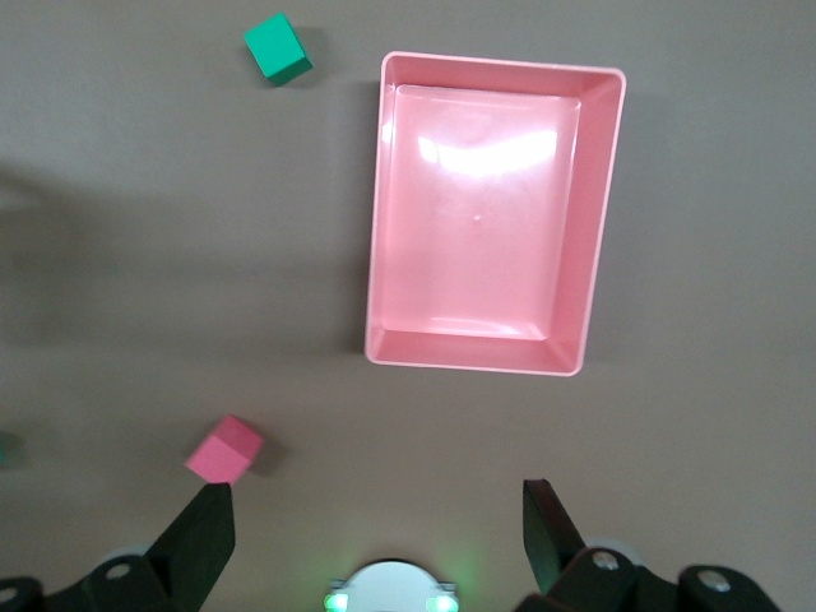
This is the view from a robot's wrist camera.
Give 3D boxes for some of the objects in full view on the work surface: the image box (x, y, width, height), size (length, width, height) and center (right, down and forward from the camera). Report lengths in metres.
- green cube: [245, 13, 67, 74], [0.052, 0.049, 0.053], [-0.138, -0.277, 0.539] m
- pink plastic tray: [366, 52, 259, 323], [0.326, 0.247, 0.081], [0.085, -0.096, 0.568] m

